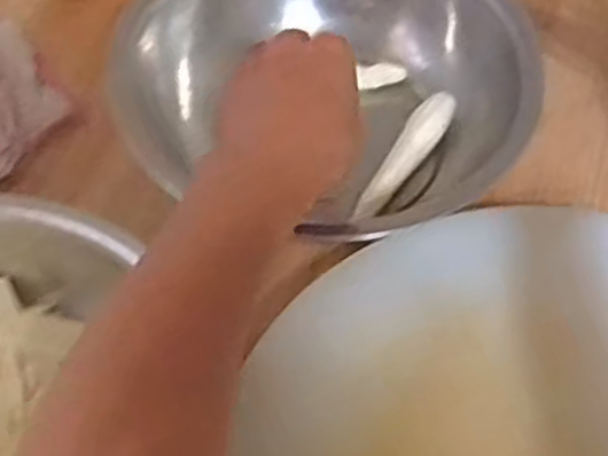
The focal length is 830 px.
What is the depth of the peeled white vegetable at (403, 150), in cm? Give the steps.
Endpoints: (445, 92), (359, 222)
Actual size ≈ 11.0 cm
Size in pixels = √((445 - 359)² + (222 - 92)²) = 156 px
Distance = focal length · actual size / size in pixels = 830 · 11.0 / 156 = 58.5 cm
